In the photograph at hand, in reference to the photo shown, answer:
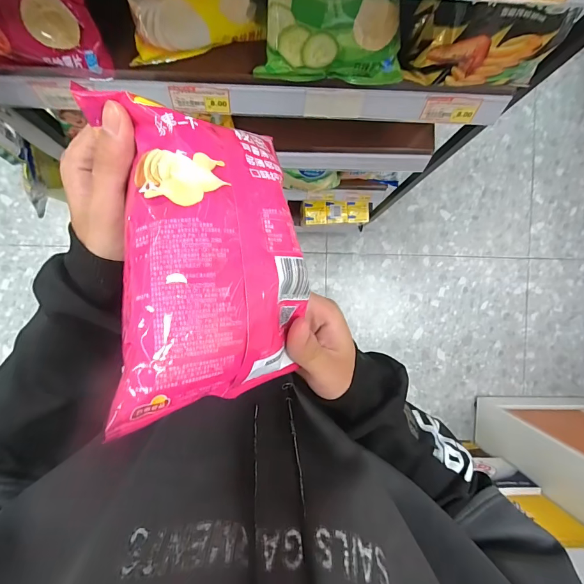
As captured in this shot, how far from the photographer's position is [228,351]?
0.621 ft

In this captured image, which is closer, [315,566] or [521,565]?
[315,566]

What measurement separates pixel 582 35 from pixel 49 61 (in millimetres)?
563

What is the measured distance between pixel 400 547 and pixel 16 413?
10.74 inches

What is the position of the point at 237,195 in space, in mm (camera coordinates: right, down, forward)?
(-30, -52, 199)

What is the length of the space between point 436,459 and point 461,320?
118.8cm

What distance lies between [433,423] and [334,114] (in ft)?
1.245

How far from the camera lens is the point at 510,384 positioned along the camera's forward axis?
56.23 inches

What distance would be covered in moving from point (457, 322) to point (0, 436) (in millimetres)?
1426

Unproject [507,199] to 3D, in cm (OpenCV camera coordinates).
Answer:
(81.4, -34.9, 138.7)

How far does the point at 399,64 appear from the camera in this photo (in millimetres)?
419

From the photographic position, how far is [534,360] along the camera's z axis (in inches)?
56.68

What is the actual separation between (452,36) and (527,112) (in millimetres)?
1313

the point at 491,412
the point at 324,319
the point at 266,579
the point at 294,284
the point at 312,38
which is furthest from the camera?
the point at 491,412

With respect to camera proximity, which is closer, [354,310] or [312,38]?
[312,38]

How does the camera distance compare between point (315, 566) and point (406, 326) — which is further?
point (406, 326)

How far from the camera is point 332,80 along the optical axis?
424 mm

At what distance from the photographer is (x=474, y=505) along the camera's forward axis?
343 millimetres

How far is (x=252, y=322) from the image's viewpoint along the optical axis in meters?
0.196

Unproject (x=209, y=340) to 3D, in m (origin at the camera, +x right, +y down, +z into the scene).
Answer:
(-0.041, 0.024, 0.182)

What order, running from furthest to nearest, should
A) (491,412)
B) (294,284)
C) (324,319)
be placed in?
1. (491,412)
2. (324,319)
3. (294,284)

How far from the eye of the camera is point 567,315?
56.24 inches

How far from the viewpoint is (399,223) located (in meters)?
1.377
